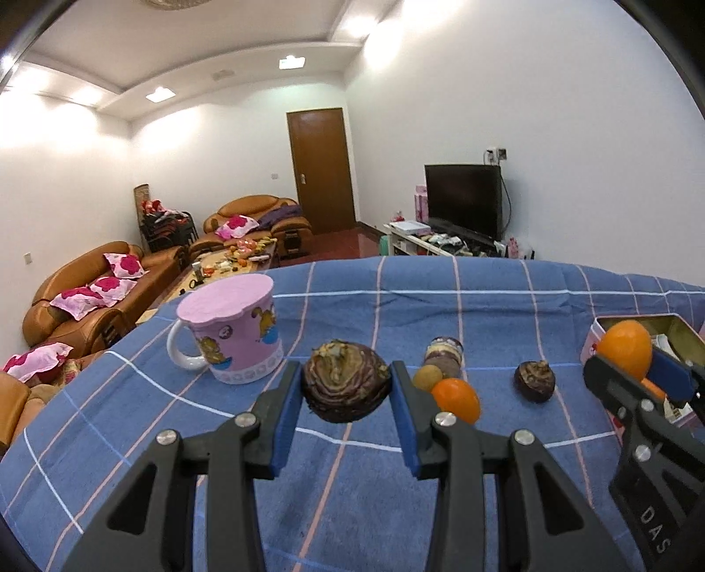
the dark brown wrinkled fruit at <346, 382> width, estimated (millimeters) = 35
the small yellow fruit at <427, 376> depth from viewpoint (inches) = 7.8
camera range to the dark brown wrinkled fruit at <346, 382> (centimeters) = 10.2
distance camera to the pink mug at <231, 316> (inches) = 8.1
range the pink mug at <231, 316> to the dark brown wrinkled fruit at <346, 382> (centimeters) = 14.0
